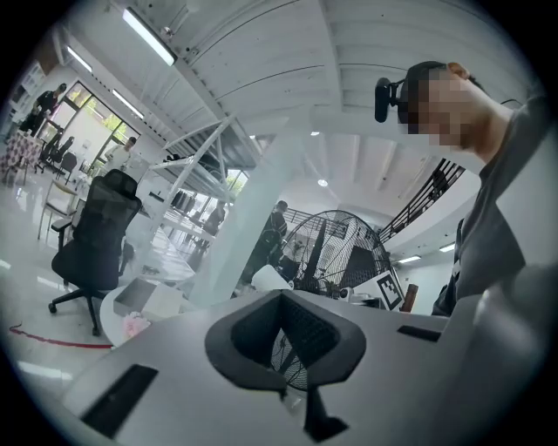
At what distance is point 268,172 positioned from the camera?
1115 millimetres

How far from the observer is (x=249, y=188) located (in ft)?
3.58

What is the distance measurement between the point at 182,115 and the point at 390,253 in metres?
7.18

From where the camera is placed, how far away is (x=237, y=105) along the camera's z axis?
5.821 ft

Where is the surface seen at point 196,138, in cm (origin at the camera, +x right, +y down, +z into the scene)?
(-95.0, -98.6, 123.4)

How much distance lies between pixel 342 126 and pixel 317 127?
1.026ft

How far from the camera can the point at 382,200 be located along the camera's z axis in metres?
4.63

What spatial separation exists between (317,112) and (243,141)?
40.70 inches

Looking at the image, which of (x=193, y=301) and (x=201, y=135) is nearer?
(x=193, y=301)

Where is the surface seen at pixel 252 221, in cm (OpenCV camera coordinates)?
(-20.8, -0.7, 104.1)

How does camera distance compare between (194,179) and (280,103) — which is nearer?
(194,179)

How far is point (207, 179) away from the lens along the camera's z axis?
1.04 m

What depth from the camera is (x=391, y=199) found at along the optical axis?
4438mm

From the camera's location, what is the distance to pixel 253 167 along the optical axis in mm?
1399

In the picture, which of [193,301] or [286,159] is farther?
[286,159]

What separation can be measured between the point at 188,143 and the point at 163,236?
1396 mm

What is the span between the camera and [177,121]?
2.51 m

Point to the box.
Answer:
[138, 296]
